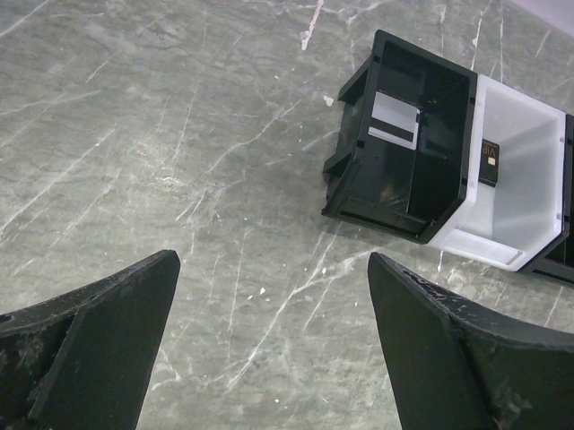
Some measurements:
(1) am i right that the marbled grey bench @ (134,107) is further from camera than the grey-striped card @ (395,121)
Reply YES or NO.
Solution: NO
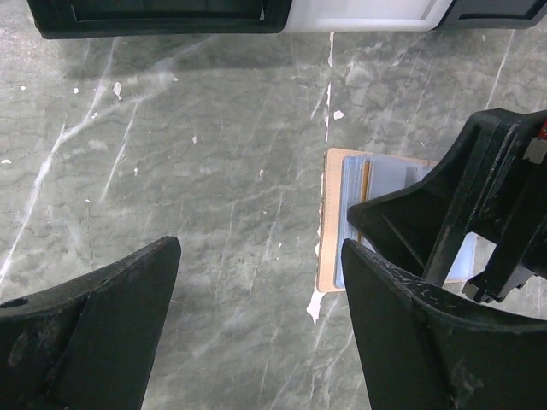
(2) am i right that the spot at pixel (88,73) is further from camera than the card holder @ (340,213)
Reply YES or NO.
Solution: NO
